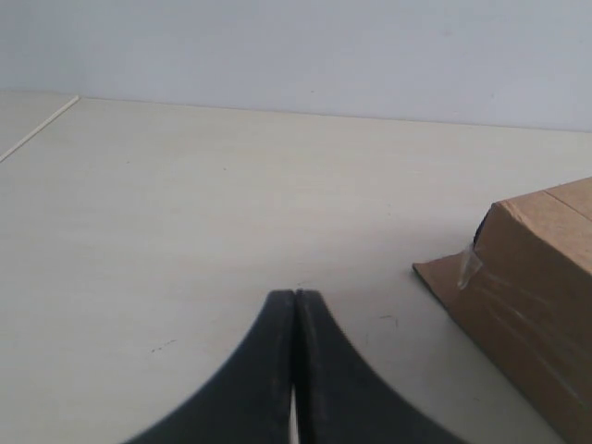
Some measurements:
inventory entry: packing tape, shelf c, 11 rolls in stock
Query: The spot at pixel (56,295) is less than 70 centimetres from camera, true?
Result: yes
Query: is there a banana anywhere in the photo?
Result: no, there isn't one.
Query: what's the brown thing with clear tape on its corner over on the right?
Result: it looks like a cardboard box.
Query: What is the distance between the camera and the table seen at (185,231) (cm)? Digits only.
Result: 42
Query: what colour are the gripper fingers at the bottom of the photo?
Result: they're black.
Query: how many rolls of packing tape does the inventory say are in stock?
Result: 11 rolls
